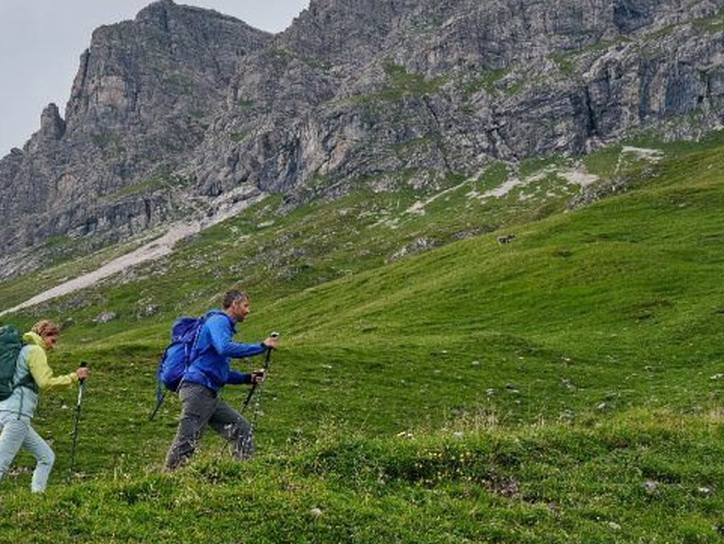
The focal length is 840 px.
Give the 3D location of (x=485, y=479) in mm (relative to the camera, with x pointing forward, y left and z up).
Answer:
(18444, -2616, -4504)

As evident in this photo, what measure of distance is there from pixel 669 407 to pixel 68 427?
23984mm

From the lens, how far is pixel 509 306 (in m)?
72.0

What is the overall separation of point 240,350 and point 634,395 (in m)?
27.0

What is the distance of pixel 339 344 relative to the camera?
55569 mm

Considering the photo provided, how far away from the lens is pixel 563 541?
635 inches

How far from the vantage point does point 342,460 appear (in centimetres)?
1816

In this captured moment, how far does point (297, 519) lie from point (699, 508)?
8.87 meters

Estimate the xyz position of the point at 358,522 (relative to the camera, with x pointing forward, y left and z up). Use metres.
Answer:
(15.84, 0.10, -4.70)

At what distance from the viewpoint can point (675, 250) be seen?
8089cm

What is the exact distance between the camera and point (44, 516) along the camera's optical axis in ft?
47.3

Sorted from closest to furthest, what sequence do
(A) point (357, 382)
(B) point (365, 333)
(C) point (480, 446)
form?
(C) point (480, 446), (A) point (357, 382), (B) point (365, 333)

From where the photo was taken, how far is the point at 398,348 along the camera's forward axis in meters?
52.7

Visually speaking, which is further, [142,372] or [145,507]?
[142,372]

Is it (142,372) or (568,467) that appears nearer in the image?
(568,467)

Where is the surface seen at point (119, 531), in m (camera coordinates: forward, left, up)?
(14.26, 4.22, -4.49)

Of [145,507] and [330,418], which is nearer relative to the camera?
[145,507]

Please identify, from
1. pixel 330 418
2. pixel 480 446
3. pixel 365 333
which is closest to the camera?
pixel 480 446

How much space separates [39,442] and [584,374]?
34313 mm

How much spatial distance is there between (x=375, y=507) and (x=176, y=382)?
5.20m

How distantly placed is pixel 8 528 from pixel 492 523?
884cm

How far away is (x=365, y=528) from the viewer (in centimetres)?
1561

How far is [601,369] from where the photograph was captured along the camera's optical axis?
46.5m
